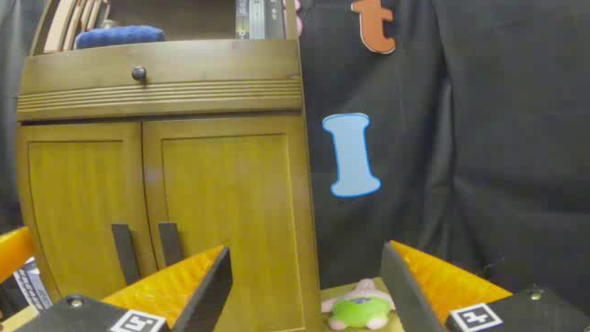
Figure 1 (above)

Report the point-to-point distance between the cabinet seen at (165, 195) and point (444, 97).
~1082 mm

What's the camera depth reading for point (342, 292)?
~944 mm

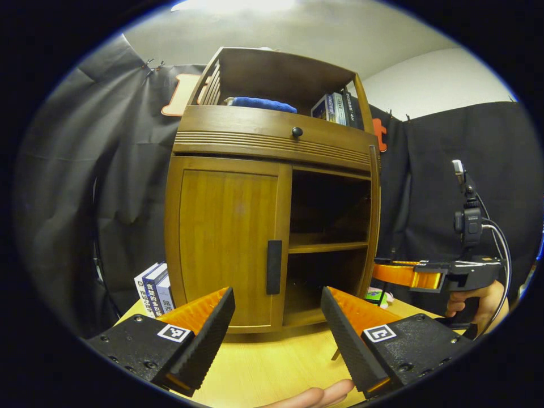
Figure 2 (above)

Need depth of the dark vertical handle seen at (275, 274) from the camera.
~361 mm

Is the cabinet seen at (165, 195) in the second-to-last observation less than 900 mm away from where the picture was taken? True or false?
true

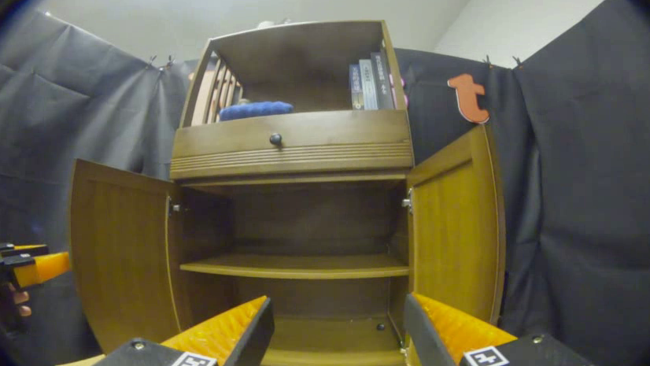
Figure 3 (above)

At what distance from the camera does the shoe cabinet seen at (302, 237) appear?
~855 mm

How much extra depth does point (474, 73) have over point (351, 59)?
~169 mm

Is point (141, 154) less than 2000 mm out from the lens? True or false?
true

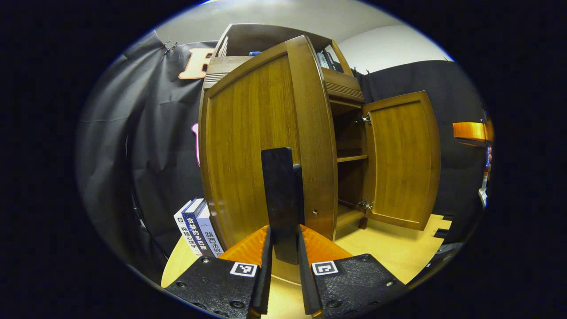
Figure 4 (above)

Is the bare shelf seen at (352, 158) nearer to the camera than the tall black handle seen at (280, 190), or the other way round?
the tall black handle

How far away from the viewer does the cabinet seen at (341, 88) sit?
~396 mm

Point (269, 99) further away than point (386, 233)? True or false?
false

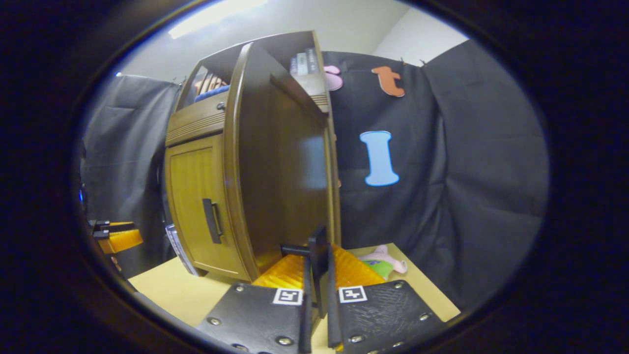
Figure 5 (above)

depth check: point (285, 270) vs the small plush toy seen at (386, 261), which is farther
the small plush toy seen at (386, 261)

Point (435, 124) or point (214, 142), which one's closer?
point (214, 142)

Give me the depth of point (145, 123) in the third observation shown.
~855 mm

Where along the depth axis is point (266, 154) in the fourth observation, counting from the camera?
~117 mm

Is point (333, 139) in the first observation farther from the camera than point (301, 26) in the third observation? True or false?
true

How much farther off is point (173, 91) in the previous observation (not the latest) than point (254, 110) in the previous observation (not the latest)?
~303 mm

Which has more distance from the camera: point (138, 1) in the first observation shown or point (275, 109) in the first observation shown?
point (138, 1) in the first observation shown

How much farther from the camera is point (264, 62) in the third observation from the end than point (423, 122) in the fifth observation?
144 mm

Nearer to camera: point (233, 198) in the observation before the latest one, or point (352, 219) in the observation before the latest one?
point (233, 198) in the observation before the latest one

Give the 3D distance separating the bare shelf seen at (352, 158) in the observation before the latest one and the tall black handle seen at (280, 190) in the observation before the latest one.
~391 mm

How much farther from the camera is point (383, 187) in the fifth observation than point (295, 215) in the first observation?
237 mm

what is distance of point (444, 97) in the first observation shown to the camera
~1054 mm

